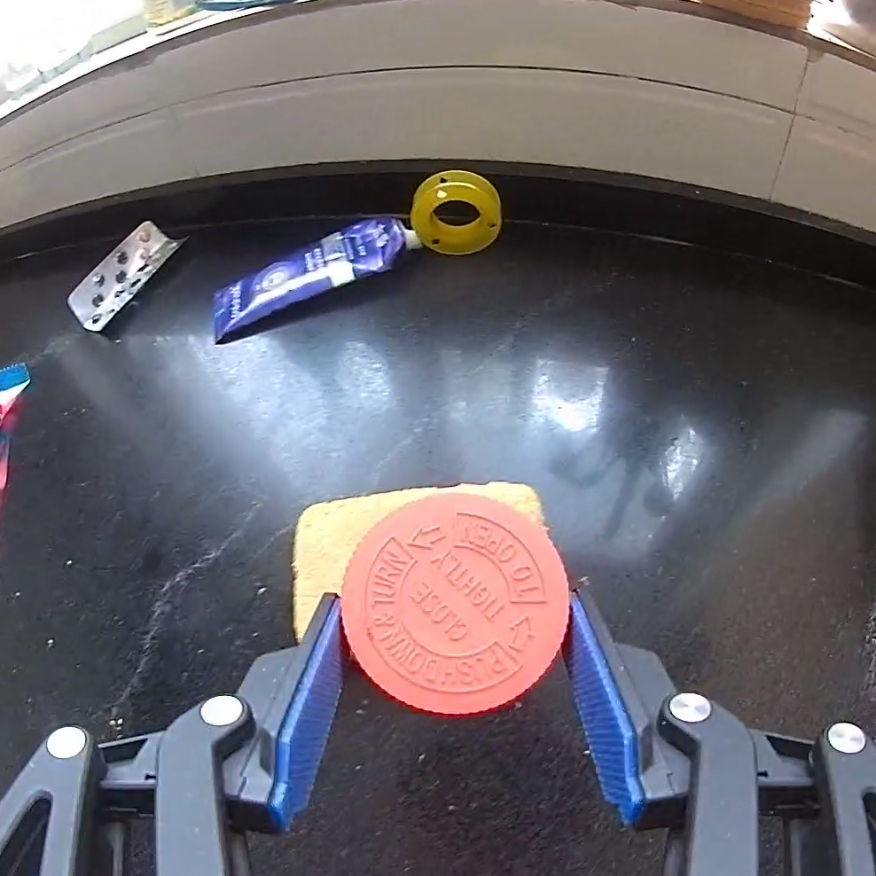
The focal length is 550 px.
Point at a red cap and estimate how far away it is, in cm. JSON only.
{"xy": [455, 601], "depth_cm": 11.2}
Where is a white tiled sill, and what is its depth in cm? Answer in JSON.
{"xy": [455, 104], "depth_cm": 29.8}
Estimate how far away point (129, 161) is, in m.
0.358
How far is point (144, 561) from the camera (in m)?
0.253
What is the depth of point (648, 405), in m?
0.274
